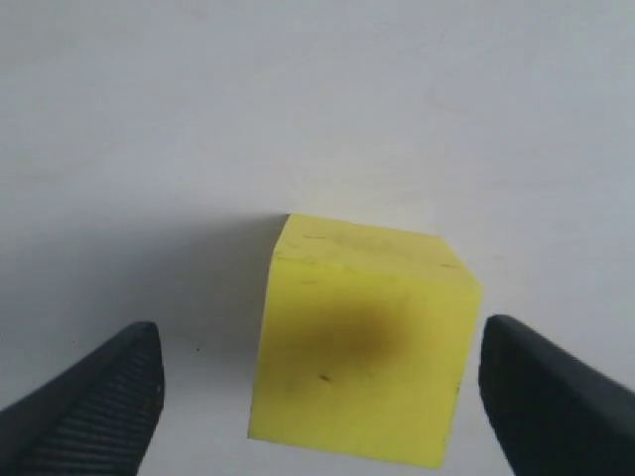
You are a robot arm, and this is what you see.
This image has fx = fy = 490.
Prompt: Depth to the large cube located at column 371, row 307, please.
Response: 140 millimetres

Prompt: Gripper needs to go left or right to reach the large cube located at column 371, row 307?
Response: Right

